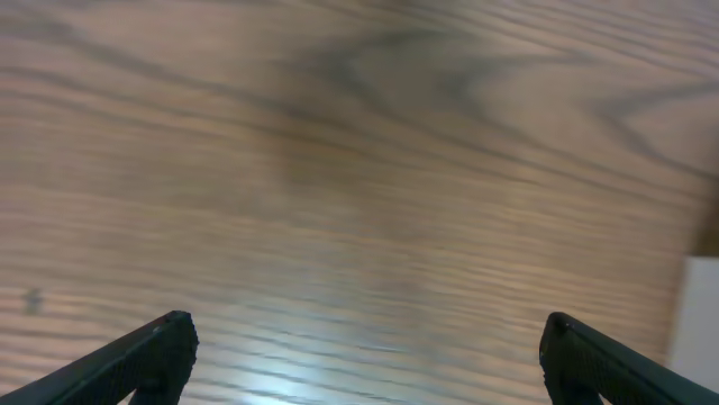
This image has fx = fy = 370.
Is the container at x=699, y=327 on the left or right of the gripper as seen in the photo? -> right
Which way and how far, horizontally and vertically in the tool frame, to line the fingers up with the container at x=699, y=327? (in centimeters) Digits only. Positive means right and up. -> [22.6, -10.9]
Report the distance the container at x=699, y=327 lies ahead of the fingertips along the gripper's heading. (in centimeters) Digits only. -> 11.0
